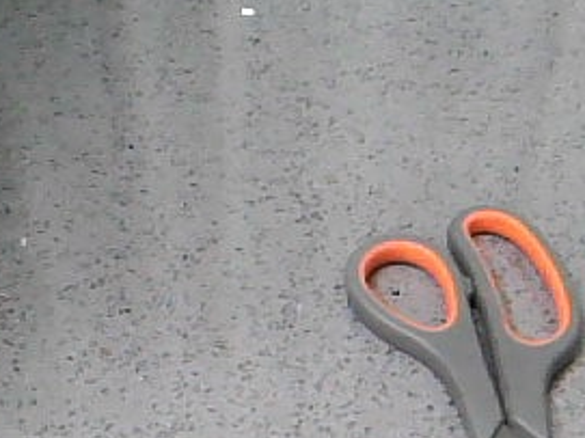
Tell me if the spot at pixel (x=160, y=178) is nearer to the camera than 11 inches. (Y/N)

N

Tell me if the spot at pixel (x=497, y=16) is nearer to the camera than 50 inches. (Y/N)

Y

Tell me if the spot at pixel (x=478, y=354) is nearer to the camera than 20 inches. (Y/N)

Y

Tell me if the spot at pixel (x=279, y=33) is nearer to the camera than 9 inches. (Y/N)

N

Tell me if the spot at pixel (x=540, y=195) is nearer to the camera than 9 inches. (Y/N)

N

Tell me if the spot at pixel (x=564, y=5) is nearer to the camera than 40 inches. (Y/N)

Y

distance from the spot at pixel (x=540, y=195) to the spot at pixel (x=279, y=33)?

about 5.8 inches

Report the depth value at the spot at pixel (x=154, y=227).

about 15.5 inches

